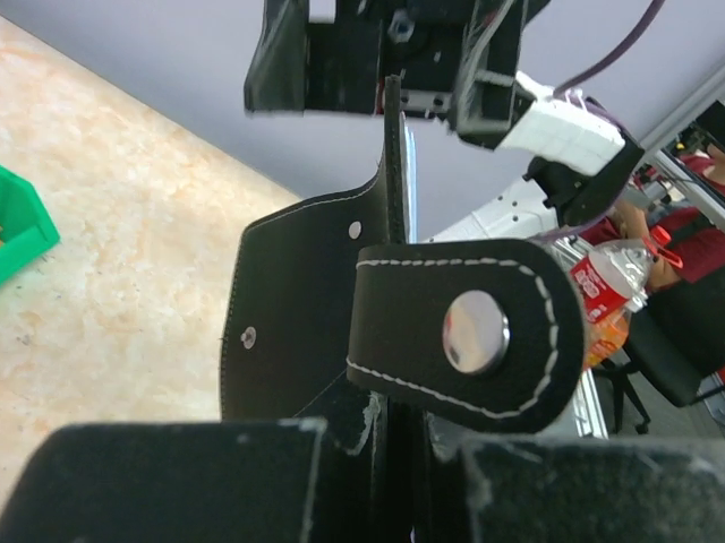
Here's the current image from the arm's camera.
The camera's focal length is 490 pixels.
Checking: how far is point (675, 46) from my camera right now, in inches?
26.8
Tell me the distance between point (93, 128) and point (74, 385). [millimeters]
400
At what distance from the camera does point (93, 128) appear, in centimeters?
71.3
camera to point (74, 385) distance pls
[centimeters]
48.1
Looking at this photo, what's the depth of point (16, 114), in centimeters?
65.5
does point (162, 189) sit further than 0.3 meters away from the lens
yes
